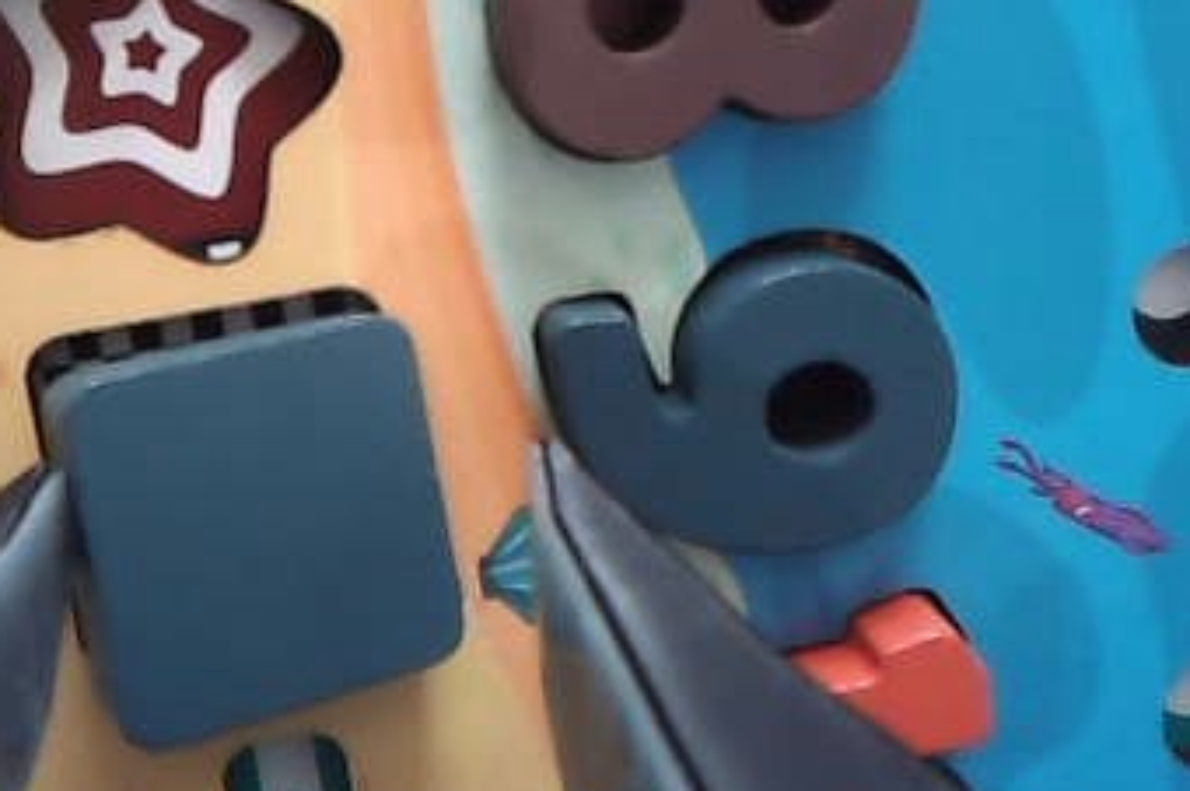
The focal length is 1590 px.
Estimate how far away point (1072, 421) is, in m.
0.16
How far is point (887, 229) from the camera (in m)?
0.15
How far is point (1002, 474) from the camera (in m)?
0.16
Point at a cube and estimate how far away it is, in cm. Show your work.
Location: (271, 516)
Opposite edges: (209, 310), (290, 712)
Size in pixels = sqrt((290 - 209)**2 + (712 - 310)**2) = 410 px
Actual size ~ 3.6 cm
Depth = focal length * actual size / size in pixels = 1590 * 3.6 / 410 = 14.0 cm
